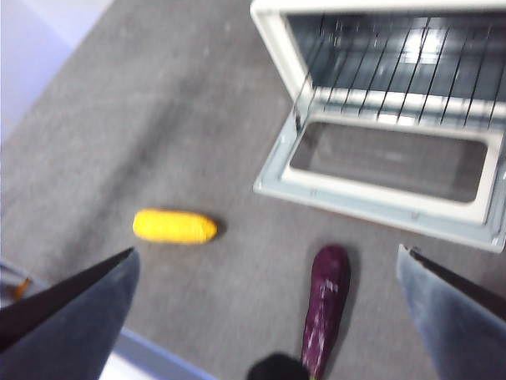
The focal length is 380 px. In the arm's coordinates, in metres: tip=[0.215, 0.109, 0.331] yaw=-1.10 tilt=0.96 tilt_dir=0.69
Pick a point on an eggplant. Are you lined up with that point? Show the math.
Eggplant: at (326, 306)
Where the gripper would land if lowered vertically: (364, 365)
Error right in the picture ~ -0.029 m
Error up in the picture ~ 0.053 m
Picture right, in the arm's axes = (cos(yaw), sin(yaw)) = (cos(-1.10), sin(-1.10)) = (0.454, -0.891)
Picture up, in the arm's axes = (-sin(yaw), cos(yaw)) = (0.891, 0.454)
Move = error right * picture right + error up * picture up = -0.029 * (0.454, -0.891) + 0.053 * (0.891, 0.454) = (0.034, 0.050) m
Goal = tip + move = (0.215, 0.109) + (0.034, 0.050) = (0.249, 0.159) m
Distance to move = sqrt(0.034**2 + 0.050**2) = 0.060 m
Lined up (within 0.02 m)? 0.060 >= 0.02, so no
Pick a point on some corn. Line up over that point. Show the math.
Corn: at (174, 226)
Where the gripper would land if lowered vertically: (364, 365)
Error right in the picture ~ -0.227 m
Error up in the picture ~ 0.171 m
Picture right, in the arm's axes = (cos(yaw), sin(yaw)) = (cos(-1.10), sin(-1.10)) = (0.454, -0.891)
Picture up, in the arm's axes = (-sin(yaw), cos(yaw)) = (0.891, 0.454)
Move = error right * picture right + error up * picture up = -0.227 * (0.454, -0.891) + 0.171 * (0.891, 0.454) = (0.049, 0.280) m
Goal = tip + move = (0.215, 0.109) + (0.049, 0.280) = (0.264, 0.389) m
Distance to move = sqrt(0.049**2 + 0.280**2) = 0.284 m
Lined up to begin with (within 0.02 m)? 0.284 >= 0.02, so no
